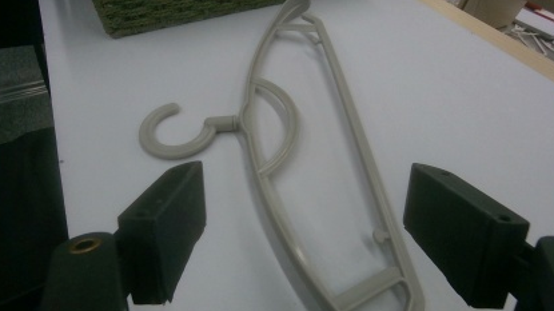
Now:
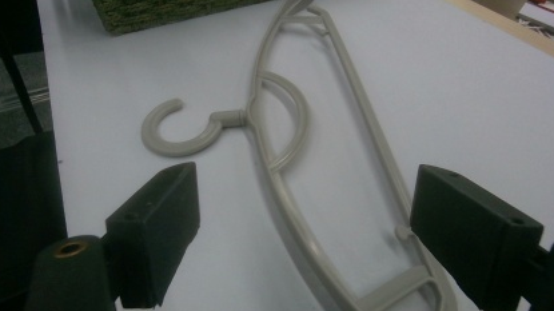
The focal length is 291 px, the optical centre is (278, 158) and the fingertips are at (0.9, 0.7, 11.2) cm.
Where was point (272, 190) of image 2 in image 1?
[260, 194]
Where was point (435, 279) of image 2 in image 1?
[406, 279]
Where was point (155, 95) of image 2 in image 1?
[152, 99]
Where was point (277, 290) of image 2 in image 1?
[262, 287]
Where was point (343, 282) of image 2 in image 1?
[322, 280]
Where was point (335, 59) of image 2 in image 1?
[326, 67]
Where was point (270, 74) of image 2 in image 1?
[263, 81]
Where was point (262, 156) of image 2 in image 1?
[252, 161]
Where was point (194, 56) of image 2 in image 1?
[191, 61]
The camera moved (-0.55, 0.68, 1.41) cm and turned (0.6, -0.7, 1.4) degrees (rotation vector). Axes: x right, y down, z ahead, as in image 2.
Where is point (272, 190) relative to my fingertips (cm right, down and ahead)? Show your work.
In image 1: (260, 194)
Lens distortion: small
Without the rotation = (260, 194) rotated by (-0.6, 0.7, -1.4) degrees = (264, 197)
Parallax in x = 264 − 272 = -8 px, too small to triangulate
Estimated depth ≈ 20.4 cm
Right of the camera = (x − centre x) × depth / focal length = (272 − 278) × 20.4 / 291 = -0.4 cm
Down from the camera = (y − centre y) × depth / focal length = (190 − 158) × 20.4 / 291 = 2.2 cm
Offset = (right, down, depth) − fingertips = (-0.4, 2.2, 20.4) − (0.9, 0.7, 11.2) = (-1.3, 1.5, 9.2) cm
Between the fingers? no
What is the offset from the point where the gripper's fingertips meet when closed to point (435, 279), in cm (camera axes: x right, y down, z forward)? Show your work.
In image 1: (406, 279)
Lens distortion: small
Without the rotation = (406, 279) rotated by (-0.6, 0.7, -1.4) degrees = (414, 280)
Parallax in x = 414 − 435 = -21 px
Pixels from centre = 414 − 278 = 136 px
Depth = (focal length × move right − pixels from centre × move ahead) / parallax = (291 × (-0.55) − 136 × 1.41) / (-21) = (-160.05 − 191.76) / (-21) = -351.81 / (-21) = 16.8 cm
Right of the camera = (x − centre x) × depth / focal length = (435 − 278) × 16.8 / 291 = 9.1 cm
Down from the camera = (y − centre y) × depth / focal length = (279 − 158) × 16.8 / 291 = 7.0 cm
Offset = (right, down, depth) − fingertips = (9.1, 7.0, 16.8) − (0.9, 0.7, 11.2) = (8.2, 6.3, 5.6) cm
Between the fingers? no
